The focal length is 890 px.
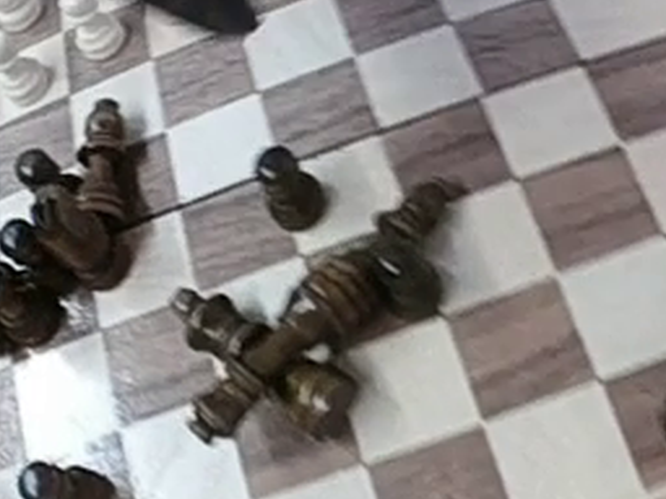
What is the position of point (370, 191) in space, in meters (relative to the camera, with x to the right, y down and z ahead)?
(0.010, -0.016, 0.244)

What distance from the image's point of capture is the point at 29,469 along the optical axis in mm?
206

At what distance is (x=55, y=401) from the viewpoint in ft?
0.791

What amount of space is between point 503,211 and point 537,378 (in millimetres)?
46

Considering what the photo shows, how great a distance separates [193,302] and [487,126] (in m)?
0.093

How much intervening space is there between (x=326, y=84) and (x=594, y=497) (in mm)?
140

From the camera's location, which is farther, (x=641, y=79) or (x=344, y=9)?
(x=344, y=9)

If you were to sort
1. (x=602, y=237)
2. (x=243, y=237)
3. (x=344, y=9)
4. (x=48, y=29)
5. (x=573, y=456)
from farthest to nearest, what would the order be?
(x=48, y=29)
(x=344, y=9)
(x=243, y=237)
(x=602, y=237)
(x=573, y=456)

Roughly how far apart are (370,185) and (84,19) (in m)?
0.111

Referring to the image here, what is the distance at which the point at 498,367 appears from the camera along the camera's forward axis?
216 mm

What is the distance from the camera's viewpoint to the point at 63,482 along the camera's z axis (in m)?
0.211

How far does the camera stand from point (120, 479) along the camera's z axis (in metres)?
0.228

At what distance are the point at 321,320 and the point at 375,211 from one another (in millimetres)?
43

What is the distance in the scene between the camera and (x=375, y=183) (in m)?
0.244

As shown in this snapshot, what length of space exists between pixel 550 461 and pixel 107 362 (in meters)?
0.122

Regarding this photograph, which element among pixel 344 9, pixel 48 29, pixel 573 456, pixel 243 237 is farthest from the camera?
pixel 48 29

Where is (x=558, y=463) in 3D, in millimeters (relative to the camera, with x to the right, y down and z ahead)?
(53, 51, 203)

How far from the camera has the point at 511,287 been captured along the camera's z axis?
0.224 meters

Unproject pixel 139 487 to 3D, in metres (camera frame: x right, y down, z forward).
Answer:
(-0.052, 0.062, 0.226)

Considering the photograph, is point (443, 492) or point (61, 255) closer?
point (443, 492)

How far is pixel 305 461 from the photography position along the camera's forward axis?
21.8 centimetres

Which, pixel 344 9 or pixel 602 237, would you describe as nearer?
pixel 602 237

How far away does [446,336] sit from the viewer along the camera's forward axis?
223 millimetres
